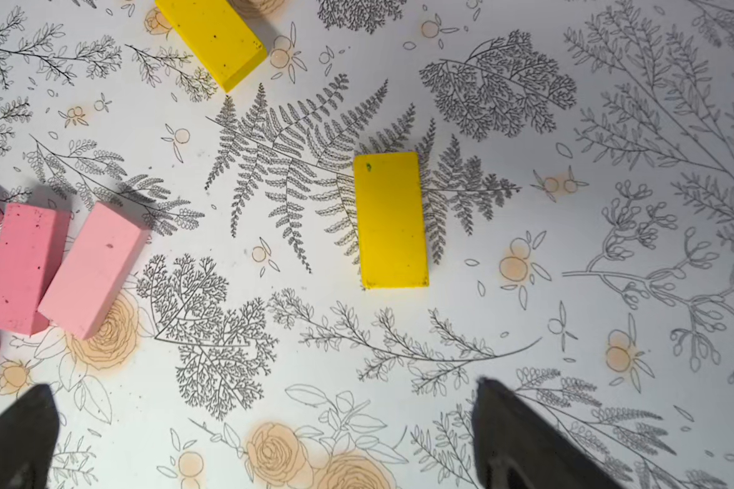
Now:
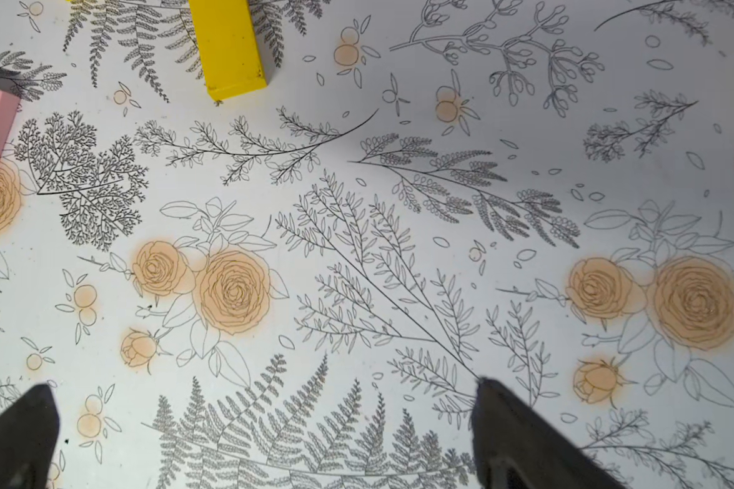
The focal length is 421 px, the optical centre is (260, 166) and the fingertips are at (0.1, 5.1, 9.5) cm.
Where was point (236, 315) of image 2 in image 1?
out of view
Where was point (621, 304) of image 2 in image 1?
out of view
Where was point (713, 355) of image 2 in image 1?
out of view
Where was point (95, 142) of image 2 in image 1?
[225, 297]
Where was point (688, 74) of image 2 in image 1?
out of view
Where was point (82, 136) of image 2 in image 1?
[211, 287]
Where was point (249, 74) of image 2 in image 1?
[414, 278]
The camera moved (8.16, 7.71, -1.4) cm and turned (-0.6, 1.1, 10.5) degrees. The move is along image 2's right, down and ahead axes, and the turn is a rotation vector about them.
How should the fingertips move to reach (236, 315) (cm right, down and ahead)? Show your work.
Same point in image 1: out of view, so can't triangulate
Depth ≈ 21.7 cm
Right of the camera ≈ -1.2 cm
Down from the camera ≈ 7.2 cm
From the fingertips = (right, down, depth) - fingertips = (-1.2, 7.2, 21.7) - (0.1, 5.1, 9.5) = (-1.3, 2.1, 12.2) cm
Would the fingertips close on that exact spot? no
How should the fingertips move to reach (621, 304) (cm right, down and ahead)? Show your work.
Same point in image 1: out of view, so can't triangulate
Depth ≈ 19.8 cm
Right of the camera ≈ 17.0 cm
Down from the camera ≈ 6.1 cm
From the fingertips = (right, down, depth) - fingertips = (17.0, 6.1, 19.8) - (0.1, 5.1, 9.5) = (16.9, 1.0, 10.3) cm
Would the fingertips close on that exact spot? no
